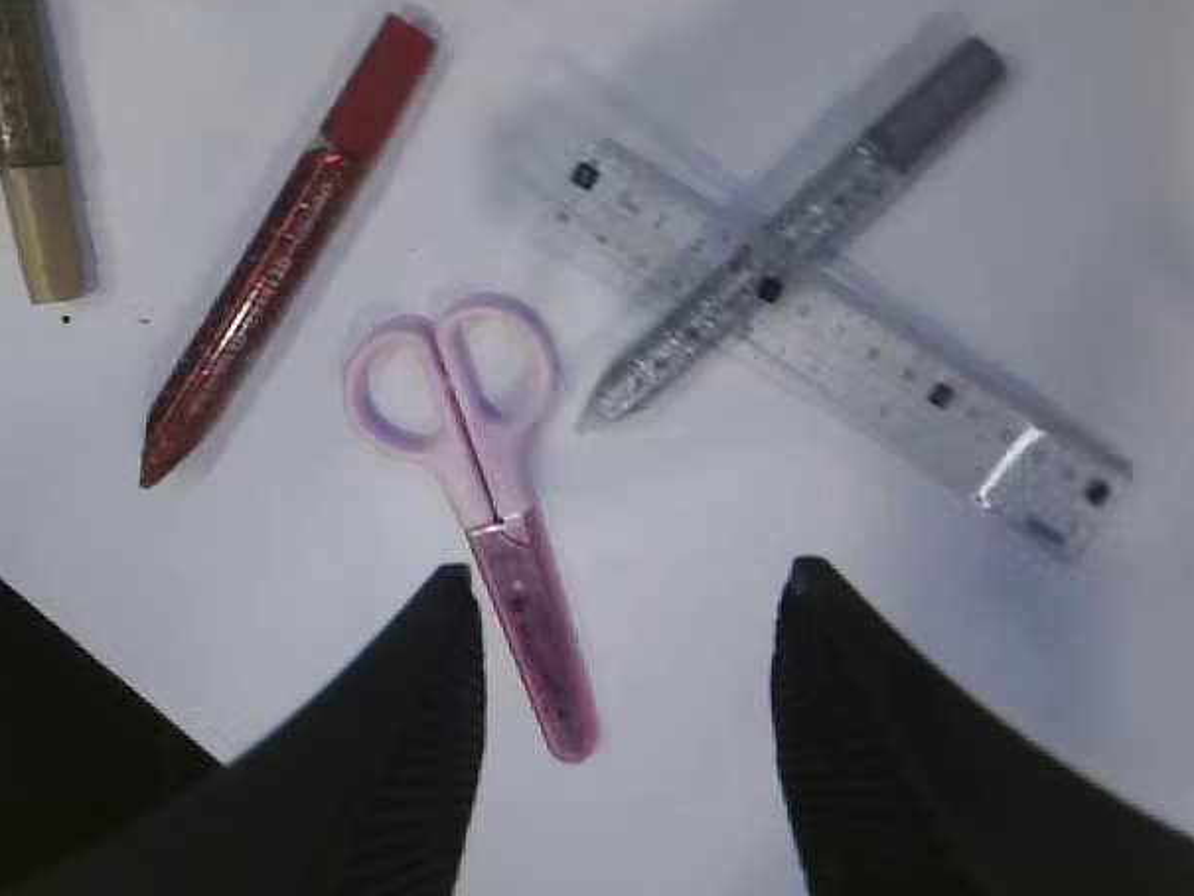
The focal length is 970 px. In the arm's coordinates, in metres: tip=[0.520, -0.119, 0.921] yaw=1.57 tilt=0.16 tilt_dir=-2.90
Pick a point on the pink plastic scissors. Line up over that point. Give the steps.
Pink plastic scissors: at (476, 452)
Going straight down, the gripper lands at: (632, 360)
Gap right in the picture ≈ -0.040 m
Gap up in the picture ≈ -0.026 m
Picture right, in the arm's axes = (cos(yaw), sin(yaw)) = (cos(1.57), sin(1.57)) = (0.001, 1.000)
Picture up, in the arm's axes = (-sin(yaw), cos(yaw)) = (-1.000, 0.001)
Move = gap right × picture right + gap up × picture up = -0.040 × (0.001, 1.000) + (-0.026) × (-1.000, 0.001) = (0.026, -0.040) m
Goal = tip + move = (0.520, -0.119) + (0.026, -0.040) = (0.546, -0.159) m
Distance to move = √(0.026² + (-0.040)²) = 0.048 m
Lined up already (within 0.02 m)? 0.048 ≥ 0.02, so no
